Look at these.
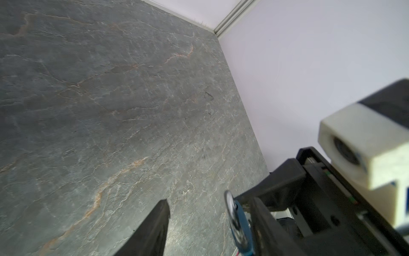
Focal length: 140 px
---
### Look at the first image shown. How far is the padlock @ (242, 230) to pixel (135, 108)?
It's about 29.0 centimetres.

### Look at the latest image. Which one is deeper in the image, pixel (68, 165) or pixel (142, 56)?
Pixel (142, 56), it's more distant.

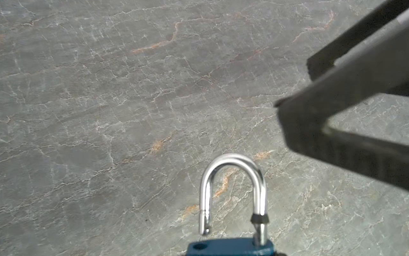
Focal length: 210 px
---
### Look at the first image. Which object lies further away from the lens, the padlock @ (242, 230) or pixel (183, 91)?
Pixel (183, 91) is the more distant one.

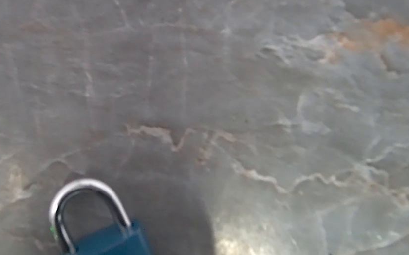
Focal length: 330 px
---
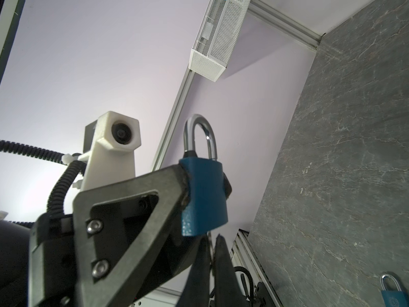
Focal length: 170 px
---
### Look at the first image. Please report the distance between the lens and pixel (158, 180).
Looks like 30.0 centimetres.

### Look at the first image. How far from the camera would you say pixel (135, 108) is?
31.1 centimetres, roughly.

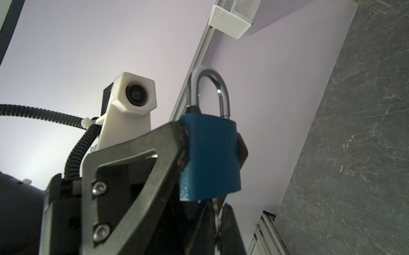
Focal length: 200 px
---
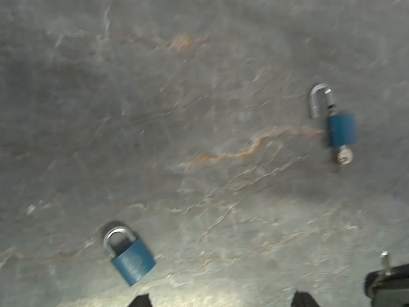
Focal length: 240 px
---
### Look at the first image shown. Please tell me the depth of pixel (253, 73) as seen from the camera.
About 66.1 centimetres.

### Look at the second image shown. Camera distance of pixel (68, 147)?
Roughly 31.2 centimetres.

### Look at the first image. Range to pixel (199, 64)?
Approximately 52.8 centimetres.

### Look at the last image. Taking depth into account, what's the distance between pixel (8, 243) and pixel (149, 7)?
Roughly 20.2 centimetres in a straight line.

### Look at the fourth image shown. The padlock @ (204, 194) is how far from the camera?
Maybe 9.0 centimetres.

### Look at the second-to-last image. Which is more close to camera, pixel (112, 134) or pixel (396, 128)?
Closer: pixel (112, 134)

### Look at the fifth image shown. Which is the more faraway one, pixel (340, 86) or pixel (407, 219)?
Looks like pixel (340, 86).

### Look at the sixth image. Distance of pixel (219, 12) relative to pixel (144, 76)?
Looks like 10.2 centimetres.

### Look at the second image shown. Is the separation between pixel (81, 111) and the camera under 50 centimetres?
yes

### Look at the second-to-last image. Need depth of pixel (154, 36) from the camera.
59.8 centimetres from the camera.

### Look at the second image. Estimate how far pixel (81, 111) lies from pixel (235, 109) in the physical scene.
It's about 23.5 centimetres.

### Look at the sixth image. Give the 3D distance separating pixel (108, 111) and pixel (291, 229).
roughly 21.1 centimetres

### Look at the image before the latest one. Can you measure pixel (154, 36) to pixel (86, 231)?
It's about 58.5 centimetres.

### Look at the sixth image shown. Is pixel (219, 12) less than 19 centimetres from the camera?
no

